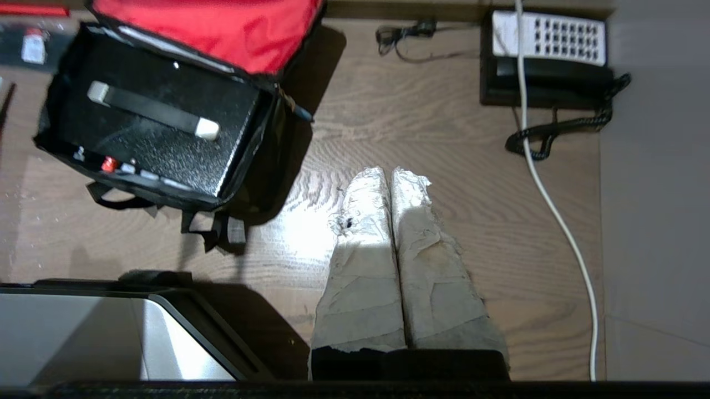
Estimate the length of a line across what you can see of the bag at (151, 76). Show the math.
Physical span ≈ 32.5 cm
Opposite edges: (72, 42), (281, 132)
Apparent span = √((281 − 72)² + (132 − 42)²) = 228 px
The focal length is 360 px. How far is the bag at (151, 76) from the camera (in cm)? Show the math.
Distance = focal length × physical span / apparent span = 360 × 32.5 / 228 = 51.3 cm
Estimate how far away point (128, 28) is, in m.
0.516
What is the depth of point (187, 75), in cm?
51.0
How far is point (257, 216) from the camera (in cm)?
63.4
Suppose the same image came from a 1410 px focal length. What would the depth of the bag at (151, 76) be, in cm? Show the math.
Distance = focal length × physical span / apparent span = 1410 × 32.5 / 228 = 201.0 cm
